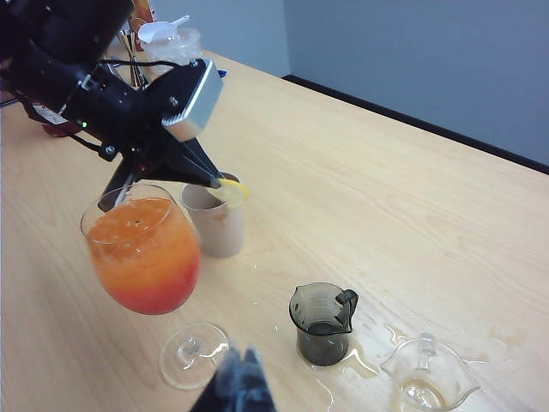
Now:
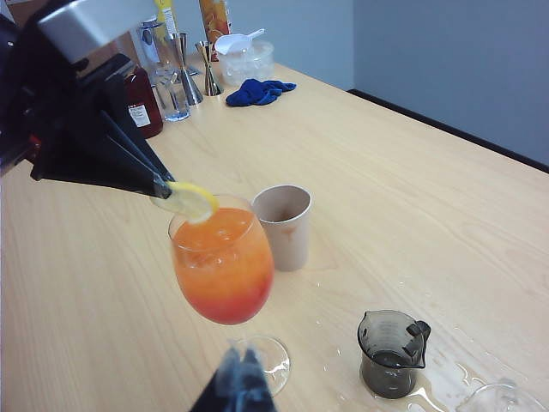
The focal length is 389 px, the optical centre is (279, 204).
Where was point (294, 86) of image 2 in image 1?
[225, 73]
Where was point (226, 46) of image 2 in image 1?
[149, 34]
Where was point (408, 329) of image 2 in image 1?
[337, 298]
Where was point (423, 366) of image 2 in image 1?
[350, 330]
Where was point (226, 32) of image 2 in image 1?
[150, 19]
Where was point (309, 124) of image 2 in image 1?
[240, 111]
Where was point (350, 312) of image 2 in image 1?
[287, 290]
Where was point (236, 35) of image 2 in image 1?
[160, 23]
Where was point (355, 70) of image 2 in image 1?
[289, 57]
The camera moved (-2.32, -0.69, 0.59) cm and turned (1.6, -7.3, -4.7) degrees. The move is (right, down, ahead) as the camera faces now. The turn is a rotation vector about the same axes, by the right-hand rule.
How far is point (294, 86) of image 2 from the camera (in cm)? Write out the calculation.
In image 1: (225, 73)
Lens distortion: small
With the camera's turn undone = (225, 73) rotated by (-1.6, 7.3, 4.7) degrees = (285, 84)
Shift in x = 285 - 294 = -9 px, too small to triangulate
Depth by eye ~ 100.5 cm
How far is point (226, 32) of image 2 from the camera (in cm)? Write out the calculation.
In image 1: (150, 19)
Lens distortion: small
With the camera's turn undone = (150, 19) rotated by (-1.6, 7.3, 4.7) degrees = (219, 30)
Shift in x = 219 - 226 = -7 px, too small to triangulate
Depth by eye ~ 117.4 cm
